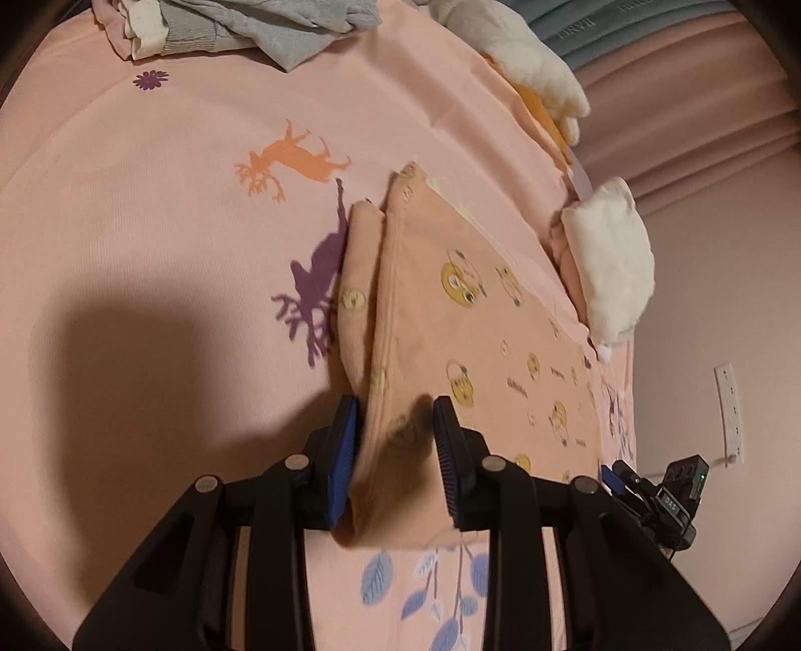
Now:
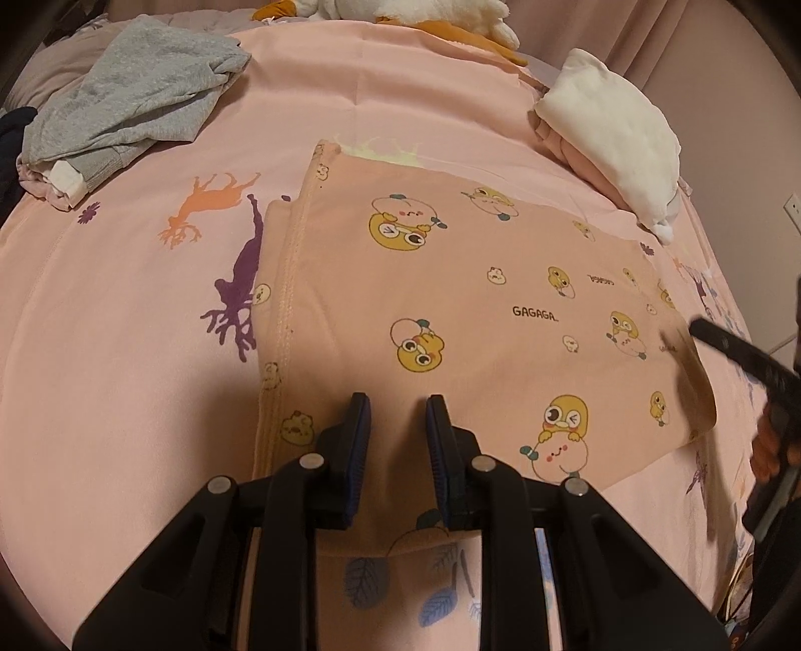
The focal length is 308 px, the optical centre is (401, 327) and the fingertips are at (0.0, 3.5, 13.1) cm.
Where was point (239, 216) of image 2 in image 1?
[325, 198]
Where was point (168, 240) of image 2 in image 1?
[246, 181]
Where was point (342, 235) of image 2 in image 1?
[425, 268]
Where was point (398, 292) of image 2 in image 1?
[454, 338]
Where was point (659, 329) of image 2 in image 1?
[580, 425]
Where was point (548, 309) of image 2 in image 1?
[524, 386]
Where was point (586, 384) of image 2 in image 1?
[534, 451]
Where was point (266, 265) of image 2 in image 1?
[358, 269]
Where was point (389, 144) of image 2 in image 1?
[453, 190]
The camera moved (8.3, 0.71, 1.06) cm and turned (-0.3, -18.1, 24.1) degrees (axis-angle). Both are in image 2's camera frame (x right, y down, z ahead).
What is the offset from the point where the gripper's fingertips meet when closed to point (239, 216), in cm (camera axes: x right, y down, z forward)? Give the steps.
Same point in image 1: (325, 198)
Lens distortion: too large to triangulate
Estimated depth ≈ 16.5 cm
Right of the camera ≈ -10.2 cm
Down from the camera ≈ -7.0 cm
Offset = (right, down, depth) − fingertips = (-10.2, -7.0, 16.5) − (0.0, 3.5, 13.1) = (-10.2, -10.5, 3.4) cm
Is that point where the fingertips would close? no
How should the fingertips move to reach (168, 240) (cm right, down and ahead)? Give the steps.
Same point in image 1: (246, 181)
Lens distortion: too large to triangulate
Estimated depth ≈ 14.3 cm
Right of the camera ≈ -14.3 cm
Down from the camera ≈ -5.3 cm
Offset = (right, down, depth) − fingertips = (-14.3, -5.3, 14.3) − (0.0, 3.5, 13.1) = (-14.3, -8.8, 1.2) cm
Is that point where the fingertips would close? no
